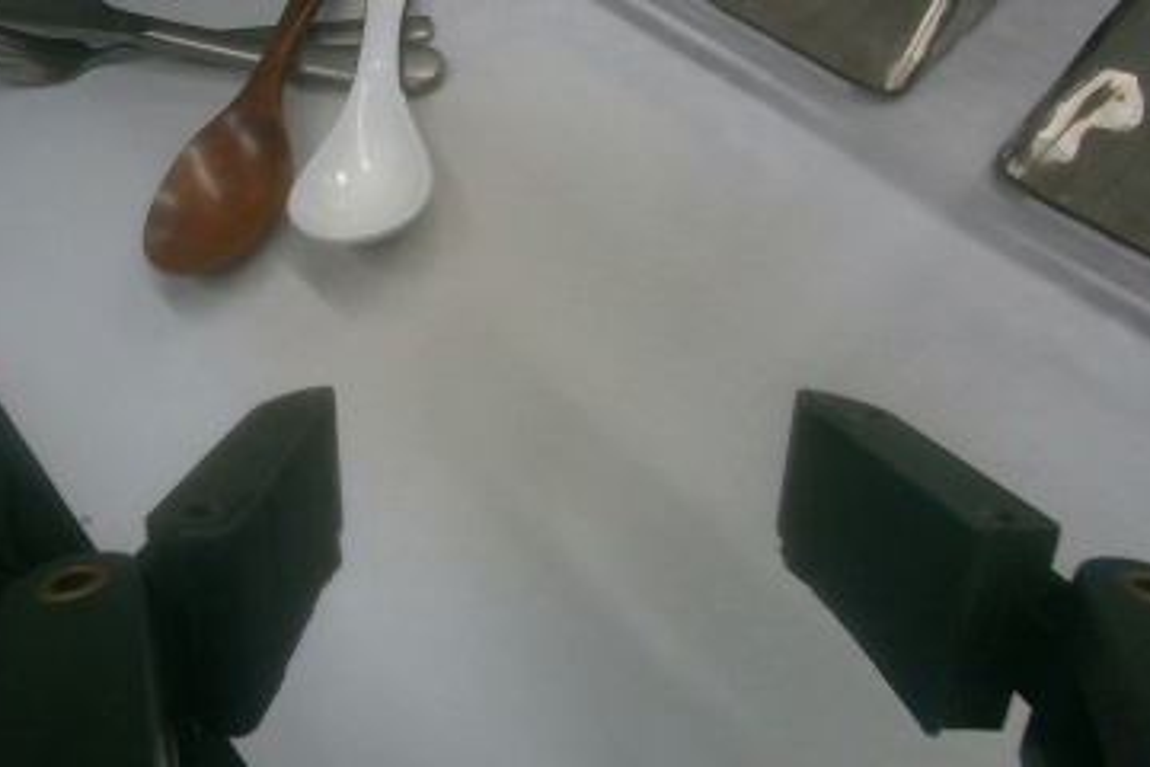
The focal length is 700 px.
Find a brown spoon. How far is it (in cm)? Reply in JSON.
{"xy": [222, 190], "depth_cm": 20.9}
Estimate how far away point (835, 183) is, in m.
0.213
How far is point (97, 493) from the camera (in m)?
0.192
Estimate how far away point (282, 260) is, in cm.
21.8
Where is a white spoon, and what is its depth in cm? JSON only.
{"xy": [365, 183], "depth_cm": 21.2}
